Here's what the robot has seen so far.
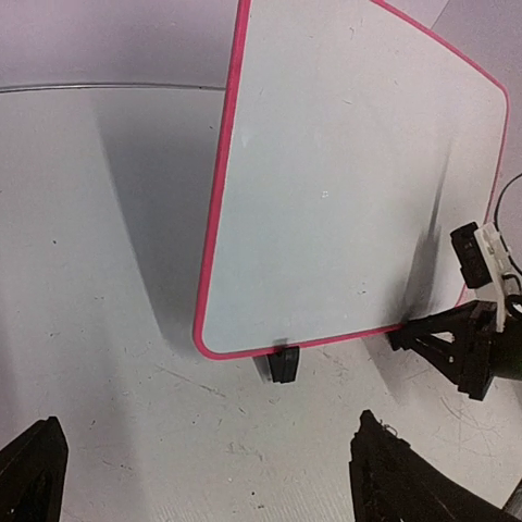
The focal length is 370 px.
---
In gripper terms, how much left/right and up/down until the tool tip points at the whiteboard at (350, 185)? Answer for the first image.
4.0 inches right, 0.9 inches up
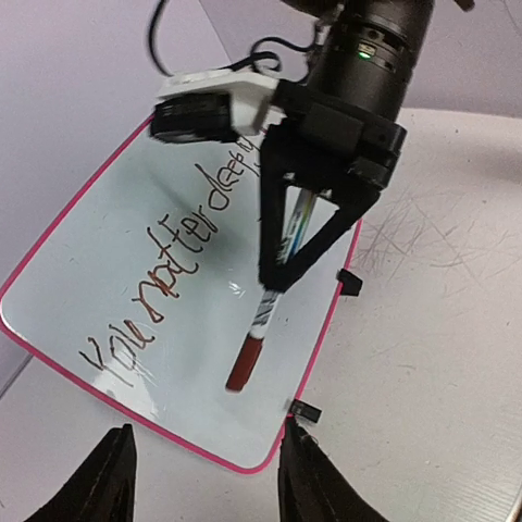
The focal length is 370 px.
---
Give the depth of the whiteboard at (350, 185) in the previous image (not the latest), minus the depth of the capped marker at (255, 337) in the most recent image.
1.5 inches
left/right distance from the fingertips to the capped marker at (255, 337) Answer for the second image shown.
1.0 inches right
